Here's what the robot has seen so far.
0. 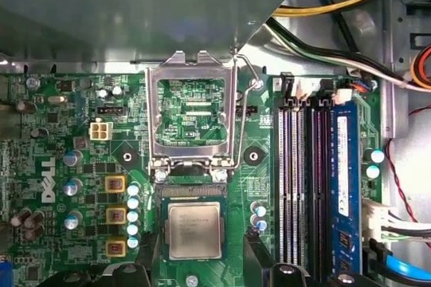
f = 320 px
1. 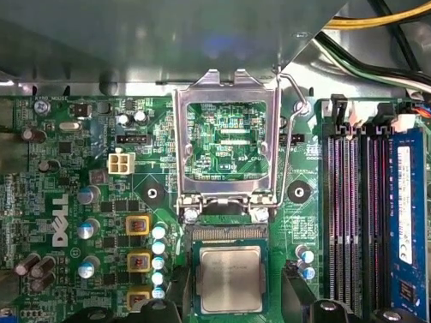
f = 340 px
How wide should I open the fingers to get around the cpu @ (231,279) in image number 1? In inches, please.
It's about 1.2 inches across.

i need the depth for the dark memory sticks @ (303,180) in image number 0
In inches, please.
It's 7.4 inches away.

